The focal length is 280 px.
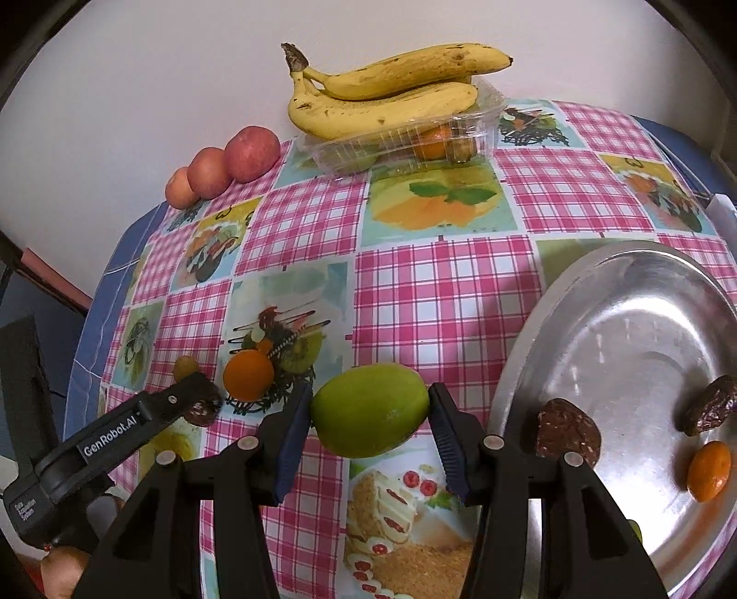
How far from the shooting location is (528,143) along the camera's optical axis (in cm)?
21.0

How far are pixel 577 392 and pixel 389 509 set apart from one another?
0.405ft

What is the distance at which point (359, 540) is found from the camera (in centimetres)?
12.6

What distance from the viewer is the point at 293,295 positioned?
0.208 meters

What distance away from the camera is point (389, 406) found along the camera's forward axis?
0.101 m

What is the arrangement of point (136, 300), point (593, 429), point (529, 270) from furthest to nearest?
point (136, 300) → point (529, 270) → point (593, 429)

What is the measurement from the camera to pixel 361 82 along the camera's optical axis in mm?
189

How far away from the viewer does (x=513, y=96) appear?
0.244m

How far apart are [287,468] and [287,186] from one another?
0.291 metres

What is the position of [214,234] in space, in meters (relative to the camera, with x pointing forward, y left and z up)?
(0.291, 0.181, 0.098)

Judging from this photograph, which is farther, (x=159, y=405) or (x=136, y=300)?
(x=136, y=300)

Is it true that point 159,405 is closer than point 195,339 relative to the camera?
Yes

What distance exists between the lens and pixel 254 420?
17.9 centimetres

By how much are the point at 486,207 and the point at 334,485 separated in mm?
213

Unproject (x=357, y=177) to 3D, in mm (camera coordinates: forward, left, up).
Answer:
(251, 10, 135)

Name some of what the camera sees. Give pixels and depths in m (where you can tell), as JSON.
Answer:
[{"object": "clear plastic punnet", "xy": [415, 138]}, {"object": "smooth green oval fruit", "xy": [371, 410], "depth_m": 0.101}, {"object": "round silver metal tray", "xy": [544, 323], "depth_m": 0.115}]

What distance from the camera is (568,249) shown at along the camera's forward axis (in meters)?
0.149
